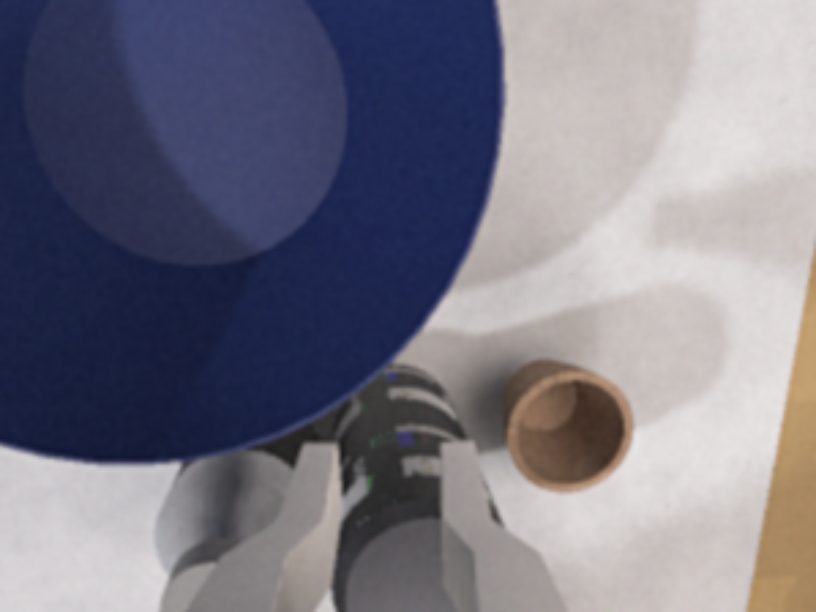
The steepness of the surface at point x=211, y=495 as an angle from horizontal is 64°.
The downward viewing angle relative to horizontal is 77°.
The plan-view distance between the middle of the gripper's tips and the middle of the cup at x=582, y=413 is 0.087 m.
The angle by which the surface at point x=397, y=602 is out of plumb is 90°.
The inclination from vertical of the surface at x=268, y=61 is 90°.
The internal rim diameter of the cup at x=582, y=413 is 0.045 m.
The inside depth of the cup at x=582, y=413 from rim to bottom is 0.041 m.
